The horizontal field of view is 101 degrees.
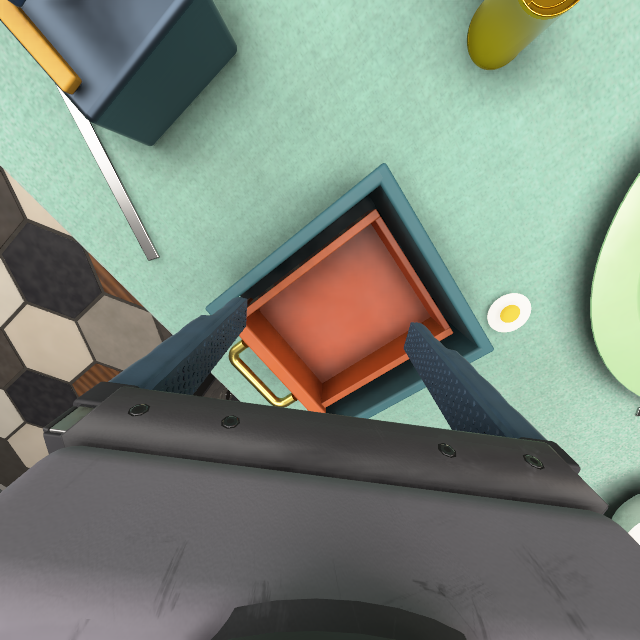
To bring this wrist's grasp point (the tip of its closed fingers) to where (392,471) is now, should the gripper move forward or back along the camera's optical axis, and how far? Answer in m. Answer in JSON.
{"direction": "back", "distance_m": 0.147}

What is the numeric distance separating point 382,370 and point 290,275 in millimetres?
147

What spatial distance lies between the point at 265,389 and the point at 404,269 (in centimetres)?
21.0

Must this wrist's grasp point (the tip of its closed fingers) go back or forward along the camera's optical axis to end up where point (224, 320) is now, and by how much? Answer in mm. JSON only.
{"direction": "back", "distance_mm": 51}

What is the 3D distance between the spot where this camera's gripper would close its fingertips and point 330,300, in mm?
106

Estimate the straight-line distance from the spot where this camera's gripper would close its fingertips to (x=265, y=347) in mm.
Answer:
102

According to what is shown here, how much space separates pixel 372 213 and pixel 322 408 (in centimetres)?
22.1

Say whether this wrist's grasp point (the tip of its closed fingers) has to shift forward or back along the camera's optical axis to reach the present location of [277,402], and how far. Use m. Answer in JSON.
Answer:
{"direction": "forward", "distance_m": 0.112}

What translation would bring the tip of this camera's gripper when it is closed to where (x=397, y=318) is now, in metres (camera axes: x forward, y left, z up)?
(0.108, -0.088, 0.005)

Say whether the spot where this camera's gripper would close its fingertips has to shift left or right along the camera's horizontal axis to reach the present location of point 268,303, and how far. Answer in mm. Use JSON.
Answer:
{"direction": "left", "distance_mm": 68}

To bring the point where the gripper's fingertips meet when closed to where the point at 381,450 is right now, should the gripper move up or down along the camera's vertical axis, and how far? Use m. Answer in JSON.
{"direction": "down", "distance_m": 0.030}

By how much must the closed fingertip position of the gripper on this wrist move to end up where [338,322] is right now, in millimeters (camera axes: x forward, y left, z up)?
(113, -17, 0)

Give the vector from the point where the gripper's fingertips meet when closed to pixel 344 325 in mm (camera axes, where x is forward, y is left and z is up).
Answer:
(114, -24, -4)

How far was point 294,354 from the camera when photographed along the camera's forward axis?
0.333m

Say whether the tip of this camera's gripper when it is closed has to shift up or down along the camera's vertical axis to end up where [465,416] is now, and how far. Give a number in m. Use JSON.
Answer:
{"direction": "down", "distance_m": 0.041}

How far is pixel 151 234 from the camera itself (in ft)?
1.022

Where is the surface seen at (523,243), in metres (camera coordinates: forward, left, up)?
(0.300, -0.235, 0.088)

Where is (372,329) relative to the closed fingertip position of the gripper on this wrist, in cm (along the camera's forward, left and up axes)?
(11.4, -5.9, -0.8)

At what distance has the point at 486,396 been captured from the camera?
118 mm

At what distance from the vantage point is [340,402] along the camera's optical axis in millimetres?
331
